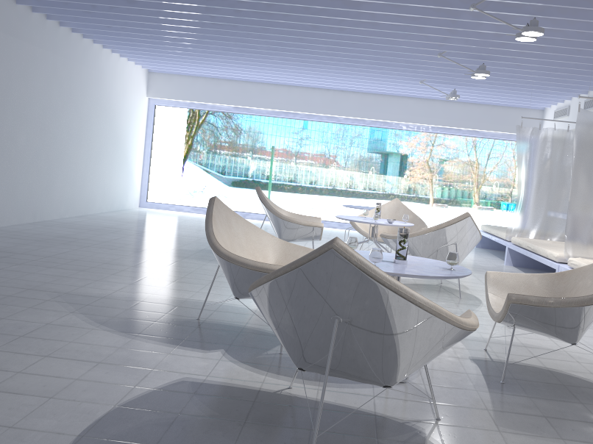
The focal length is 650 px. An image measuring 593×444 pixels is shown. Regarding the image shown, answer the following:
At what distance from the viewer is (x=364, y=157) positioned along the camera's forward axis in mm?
13246

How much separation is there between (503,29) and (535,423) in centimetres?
434

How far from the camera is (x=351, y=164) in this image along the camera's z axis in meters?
13.3

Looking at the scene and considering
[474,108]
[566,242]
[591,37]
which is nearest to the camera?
[591,37]

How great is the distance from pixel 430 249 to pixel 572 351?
1.85 m

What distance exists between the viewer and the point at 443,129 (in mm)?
11461

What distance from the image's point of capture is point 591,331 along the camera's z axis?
4.80 metres

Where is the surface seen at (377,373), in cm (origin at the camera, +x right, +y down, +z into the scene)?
(29, 54, 234)

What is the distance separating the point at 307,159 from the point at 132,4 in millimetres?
6974

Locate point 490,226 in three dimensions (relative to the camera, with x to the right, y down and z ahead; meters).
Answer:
(3.13, 0.07, 10.42)

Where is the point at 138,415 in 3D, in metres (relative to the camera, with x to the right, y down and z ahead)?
(-0.58, 0.72, 2.44)

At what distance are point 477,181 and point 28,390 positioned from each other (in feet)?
38.0

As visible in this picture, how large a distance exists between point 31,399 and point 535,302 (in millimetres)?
2260

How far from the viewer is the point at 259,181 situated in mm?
13469

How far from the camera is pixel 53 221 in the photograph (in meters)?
8.40

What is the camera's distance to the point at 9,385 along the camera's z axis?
263 centimetres

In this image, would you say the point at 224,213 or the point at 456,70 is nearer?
the point at 224,213

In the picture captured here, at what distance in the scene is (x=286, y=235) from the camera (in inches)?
261

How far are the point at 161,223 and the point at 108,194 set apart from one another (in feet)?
4.69

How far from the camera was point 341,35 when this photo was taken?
23.7 feet

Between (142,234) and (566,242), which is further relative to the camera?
(142,234)

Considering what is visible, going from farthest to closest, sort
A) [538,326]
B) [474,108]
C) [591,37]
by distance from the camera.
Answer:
[474,108] → [591,37] → [538,326]
